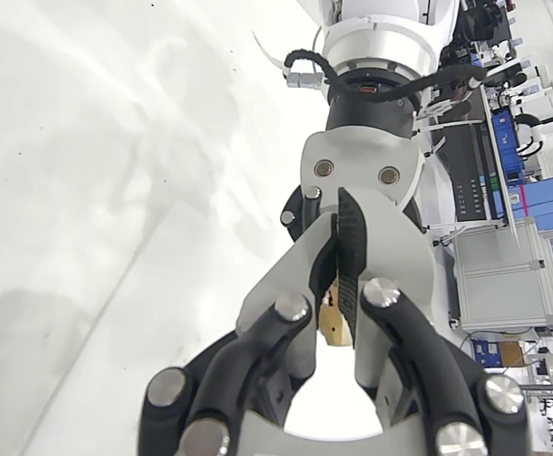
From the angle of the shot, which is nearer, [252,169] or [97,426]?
[97,426]

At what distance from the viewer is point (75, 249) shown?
0.245m

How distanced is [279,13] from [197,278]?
1.348ft

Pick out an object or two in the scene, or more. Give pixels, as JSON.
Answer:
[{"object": "key", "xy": [334, 326]}]

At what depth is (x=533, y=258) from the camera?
2580 millimetres

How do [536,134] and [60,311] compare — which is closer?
[60,311]

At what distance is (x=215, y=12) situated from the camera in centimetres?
39.5

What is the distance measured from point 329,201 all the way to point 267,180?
0.191m

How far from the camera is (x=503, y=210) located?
256.3 cm

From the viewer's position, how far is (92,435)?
22.6 cm

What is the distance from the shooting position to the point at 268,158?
1.328 ft

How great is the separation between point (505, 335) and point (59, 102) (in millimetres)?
3645

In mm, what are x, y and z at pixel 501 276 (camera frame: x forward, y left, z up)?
(2708, -1892, -419)

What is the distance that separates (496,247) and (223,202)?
314.9 centimetres

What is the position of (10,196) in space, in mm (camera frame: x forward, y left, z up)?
(225, 166, 20)

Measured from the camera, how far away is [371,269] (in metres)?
0.100

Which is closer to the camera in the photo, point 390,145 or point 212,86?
point 390,145

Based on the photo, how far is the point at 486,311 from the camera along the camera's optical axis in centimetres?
272.4
